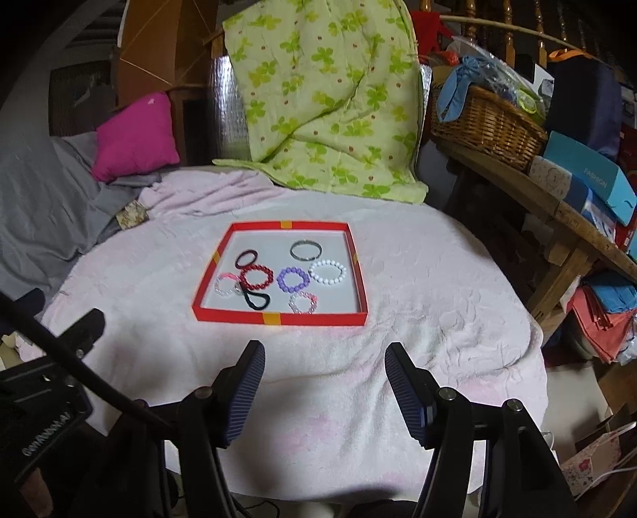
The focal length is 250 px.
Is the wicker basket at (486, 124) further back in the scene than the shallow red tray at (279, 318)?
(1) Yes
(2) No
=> 1
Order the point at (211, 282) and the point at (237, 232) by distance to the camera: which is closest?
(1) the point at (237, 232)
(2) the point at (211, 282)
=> 2
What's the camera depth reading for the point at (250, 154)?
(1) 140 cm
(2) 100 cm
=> 2
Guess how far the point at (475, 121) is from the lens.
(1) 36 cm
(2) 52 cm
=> 2
